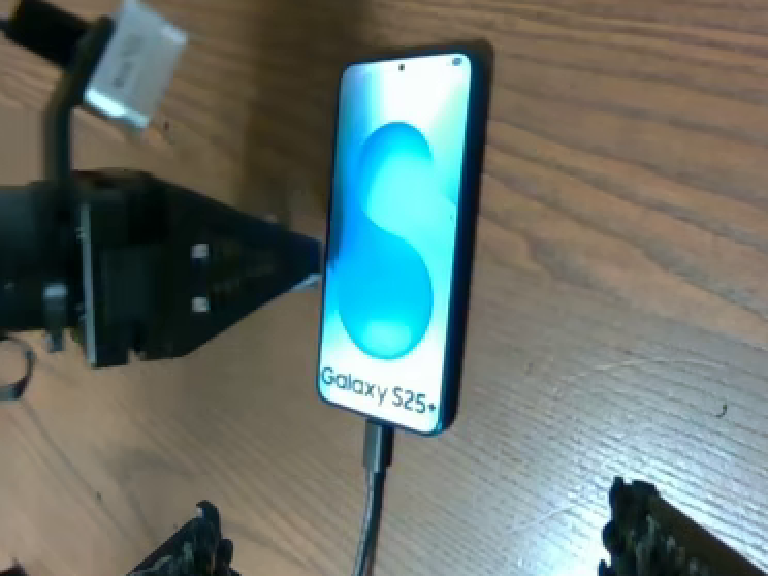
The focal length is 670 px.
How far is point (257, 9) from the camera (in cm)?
34.6
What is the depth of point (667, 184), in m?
0.22
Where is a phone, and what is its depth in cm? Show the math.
Position in the image: (411, 122)
Edges: (385, 422), (417, 52)
Apparent size = sqrt((417 - 385)^2 + (422 - 52)^2) = 371 px
Real size: about 15.7 cm
Distance = focal length * real size / apparent size = 670 * 15.7 / 371 = 28.4 cm
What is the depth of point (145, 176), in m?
0.24
